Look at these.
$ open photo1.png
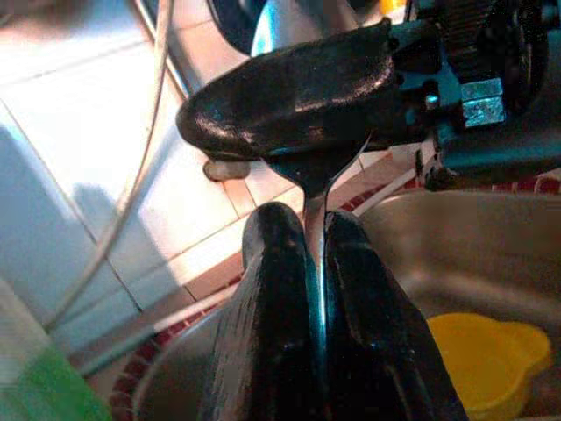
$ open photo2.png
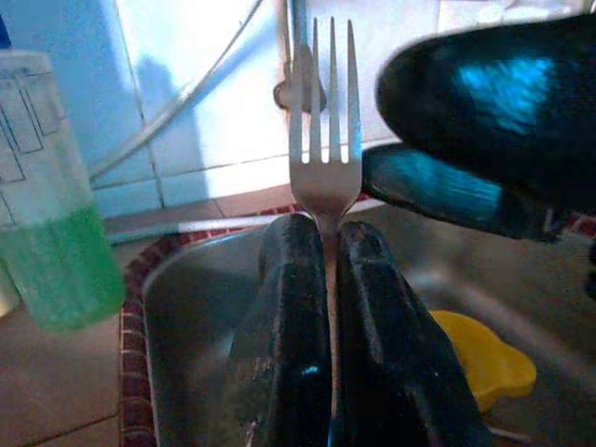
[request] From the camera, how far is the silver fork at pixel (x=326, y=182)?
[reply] Roughly 116 mm
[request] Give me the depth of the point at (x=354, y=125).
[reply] Roughly 120 mm
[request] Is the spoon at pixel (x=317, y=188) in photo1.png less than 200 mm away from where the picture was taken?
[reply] Yes
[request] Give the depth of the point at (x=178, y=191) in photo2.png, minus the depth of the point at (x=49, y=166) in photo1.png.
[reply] 71 mm
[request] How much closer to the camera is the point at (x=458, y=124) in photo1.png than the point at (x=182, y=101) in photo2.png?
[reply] 312 mm
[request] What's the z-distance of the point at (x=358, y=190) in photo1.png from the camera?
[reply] Roughly 511 mm
